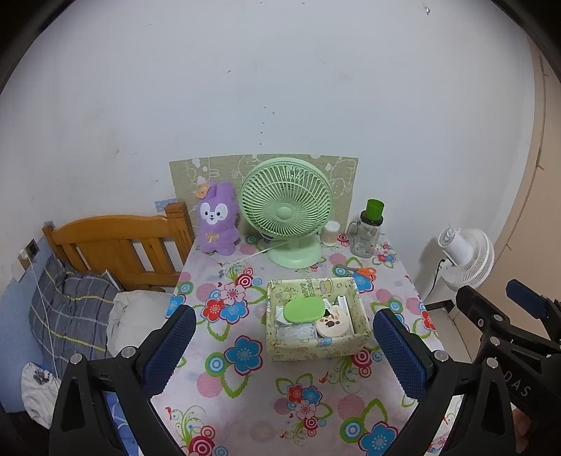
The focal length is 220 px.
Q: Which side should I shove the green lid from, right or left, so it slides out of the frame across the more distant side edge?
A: Right
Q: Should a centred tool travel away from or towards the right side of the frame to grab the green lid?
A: Towards
